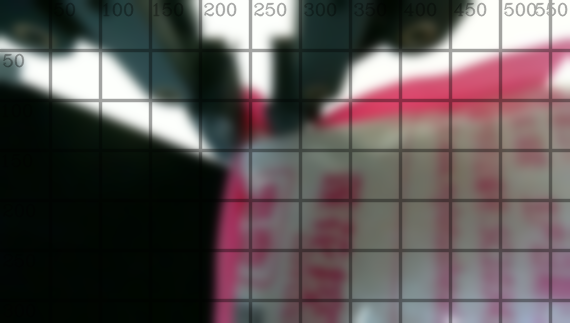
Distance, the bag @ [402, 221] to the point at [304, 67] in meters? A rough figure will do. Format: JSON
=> {"estimate_m": 0.04}
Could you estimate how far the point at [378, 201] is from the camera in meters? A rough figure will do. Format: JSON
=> {"estimate_m": 0.06}
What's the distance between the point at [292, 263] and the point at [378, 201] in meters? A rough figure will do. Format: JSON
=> {"estimate_m": 0.02}
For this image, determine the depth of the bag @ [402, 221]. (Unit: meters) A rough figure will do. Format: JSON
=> {"estimate_m": 0.06}
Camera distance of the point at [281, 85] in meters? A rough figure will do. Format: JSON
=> {"estimate_m": 0.08}
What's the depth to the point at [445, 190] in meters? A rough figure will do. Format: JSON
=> {"estimate_m": 0.06}
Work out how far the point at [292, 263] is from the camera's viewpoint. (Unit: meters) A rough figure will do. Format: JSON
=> {"estimate_m": 0.06}
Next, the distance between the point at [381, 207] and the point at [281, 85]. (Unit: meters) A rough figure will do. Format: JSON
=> {"estimate_m": 0.04}
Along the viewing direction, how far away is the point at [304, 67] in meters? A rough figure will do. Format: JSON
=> {"estimate_m": 0.06}
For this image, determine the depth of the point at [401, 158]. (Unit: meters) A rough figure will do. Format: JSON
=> {"estimate_m": 0.07}
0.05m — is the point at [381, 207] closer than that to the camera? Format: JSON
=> {"estimate": false}
